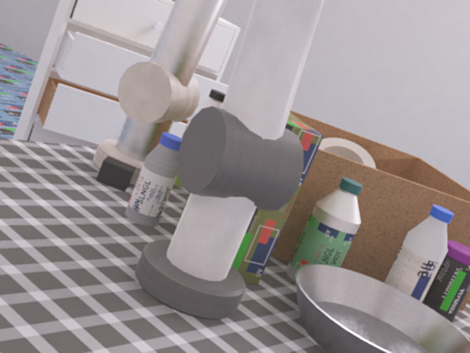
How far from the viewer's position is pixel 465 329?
1115 mm

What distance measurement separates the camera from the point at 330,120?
14.464 feet

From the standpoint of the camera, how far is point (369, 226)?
1104 mm

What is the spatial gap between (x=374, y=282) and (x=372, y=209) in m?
0.13

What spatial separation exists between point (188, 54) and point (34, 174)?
0.941 feet

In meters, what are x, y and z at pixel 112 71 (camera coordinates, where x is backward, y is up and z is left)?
(-2.349, 0.330, 0.385)

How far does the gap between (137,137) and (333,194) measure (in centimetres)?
31.9

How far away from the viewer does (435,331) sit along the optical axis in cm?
96.7

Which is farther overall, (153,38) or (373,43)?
(373,43)

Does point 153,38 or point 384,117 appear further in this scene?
point 384,117

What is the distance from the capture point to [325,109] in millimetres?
4414

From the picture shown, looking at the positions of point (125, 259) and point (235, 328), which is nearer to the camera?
point (235, 328)

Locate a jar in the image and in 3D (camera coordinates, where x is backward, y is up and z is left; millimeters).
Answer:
[450,282], at (-1064, -150, -307)

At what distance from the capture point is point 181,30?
109.4 cm

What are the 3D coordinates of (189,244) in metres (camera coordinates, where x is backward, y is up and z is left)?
(-0.795, -0.072, 0.049)

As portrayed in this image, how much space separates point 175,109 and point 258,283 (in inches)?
12.31

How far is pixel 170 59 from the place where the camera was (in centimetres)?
110.5

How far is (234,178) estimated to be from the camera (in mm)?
754
